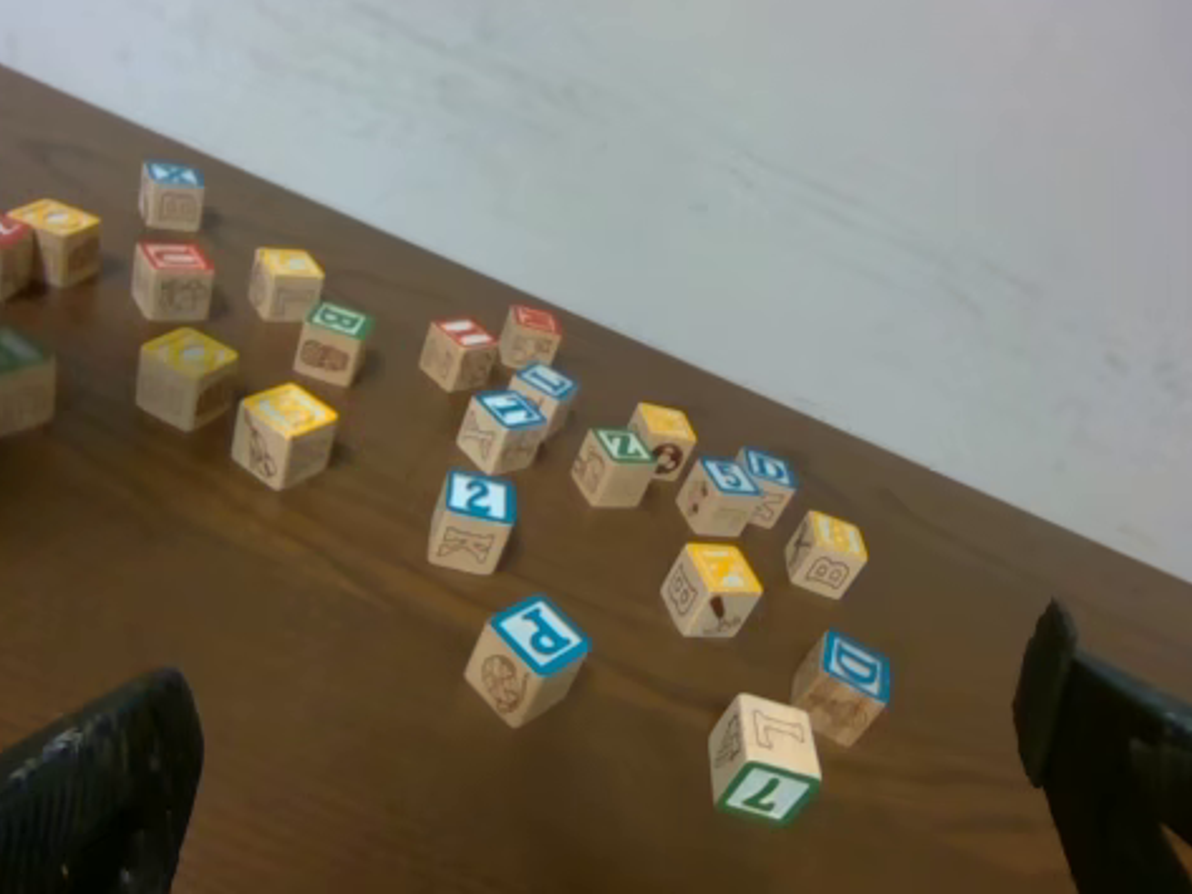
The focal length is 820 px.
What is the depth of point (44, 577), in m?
0.275
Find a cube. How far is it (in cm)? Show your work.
Pixel: (532, 650)
Endpoints: (486, 698), (566, 618)
Span in the image = √((566 - 486)² + (698 - 618)²) = 113 px
Physical span ≈ 4.1 cm
Depth = focal length × physical span / span in the image = 820 × 4.1 / 113 = 29.8 cm
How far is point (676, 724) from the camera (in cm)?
32.8
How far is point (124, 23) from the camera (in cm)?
58.6
